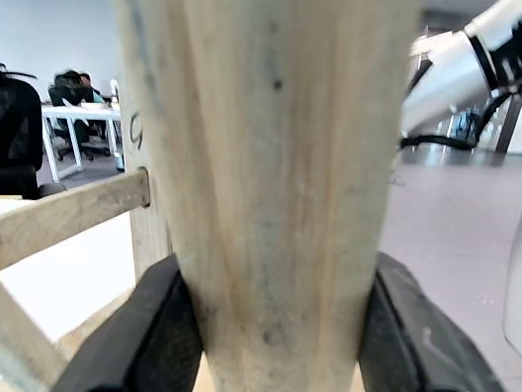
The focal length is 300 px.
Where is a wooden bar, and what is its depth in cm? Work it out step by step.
Location: (25, 231)
Edge pixels: (53, 195), (69, 237)
Size in pixels = √((69 - 53)² + (237 - 195)²) = 45 px
Actual size ≈ 2.2 cm
Depth = focal length · actual size / size in pixels = 300 · 2.2 / 45 = 14.7 cm
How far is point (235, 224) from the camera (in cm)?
6.1
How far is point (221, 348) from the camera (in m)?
0.08
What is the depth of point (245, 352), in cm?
7.8
